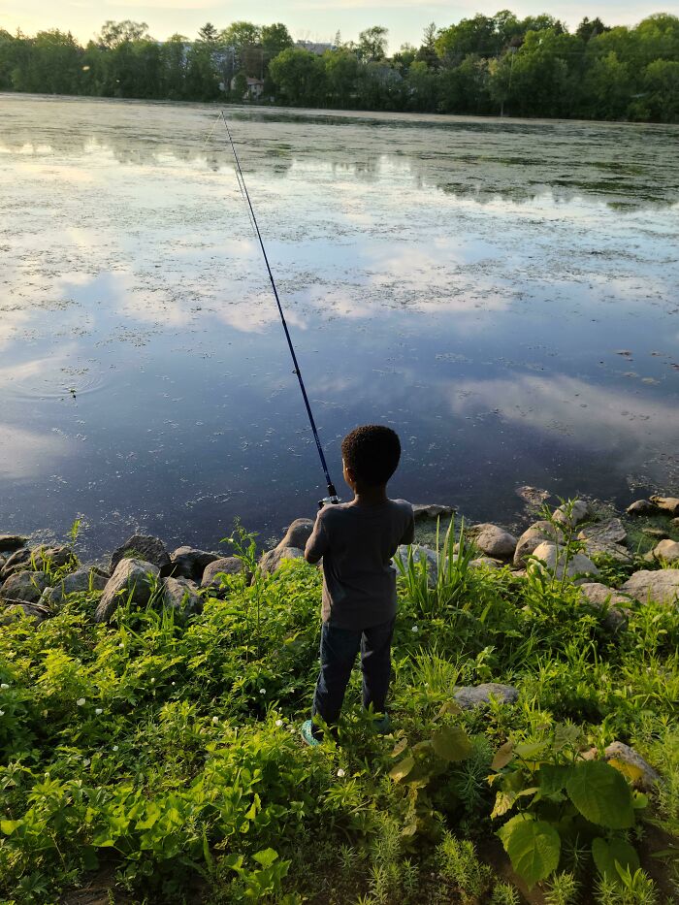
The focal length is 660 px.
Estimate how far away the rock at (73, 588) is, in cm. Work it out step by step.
Edges: (40, 599), (107, 574)
Actual span ≈ 40.3 cm
Span in pixels = √((107 - 40)² + (599 - 574)²) = 72 px
Depth = focal length × actual span / span in pixels = 660 × 40.3 / 72 = 369.4 cm
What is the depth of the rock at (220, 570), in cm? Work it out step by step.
Edges: (201, 587), (240, 558)
Actual span ≈ 29.4 cm
Span in pixels = √((240 - 201)² + (587 - 558)²) = 49 px
Depth = focal length × actual span / span in pixels = 660 × 29.4 / 49 = 396.0 cm
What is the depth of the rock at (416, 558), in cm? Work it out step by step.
Edges: (393, 564), (438, 564)
Actual span ≈ 26.0 cm
Span in pixels = 438 - 393 = 45 px
Depth = focal length × actual span / span in pixels = 660 × 26.0 / 45 = 381.3 cm
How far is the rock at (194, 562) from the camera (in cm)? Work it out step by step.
Edges: (175, 549), (216, 560)
Actual span ≈ 26.6 cm
Span in pixels = √((216 - 175)² + (560 - 549)²) = 42 px
Depth = focal length × actual span / span in pixels = 660 × 26.6 / 42 = 418.0 cm
